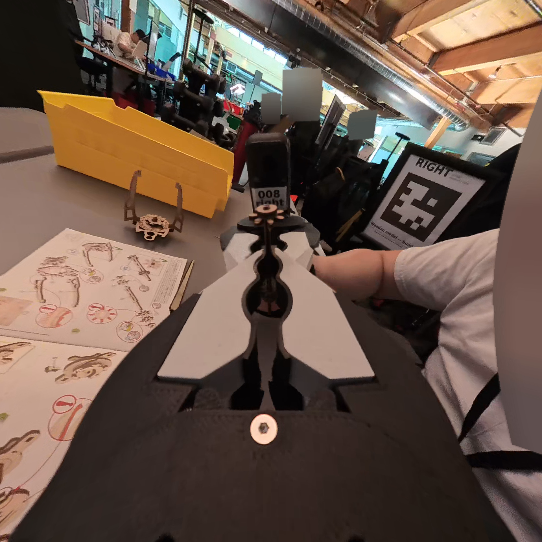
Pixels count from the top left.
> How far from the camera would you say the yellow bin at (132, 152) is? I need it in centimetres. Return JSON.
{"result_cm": 37.4}
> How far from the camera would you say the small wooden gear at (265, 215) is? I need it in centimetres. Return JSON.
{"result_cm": 12.5}
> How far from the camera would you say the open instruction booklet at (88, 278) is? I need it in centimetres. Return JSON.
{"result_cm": 23.2}
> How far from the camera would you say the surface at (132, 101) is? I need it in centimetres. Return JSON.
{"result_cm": 375.2}
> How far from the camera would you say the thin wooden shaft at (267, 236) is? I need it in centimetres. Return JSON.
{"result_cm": 12.8}
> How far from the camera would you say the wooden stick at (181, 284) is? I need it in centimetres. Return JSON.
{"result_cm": 27.6}
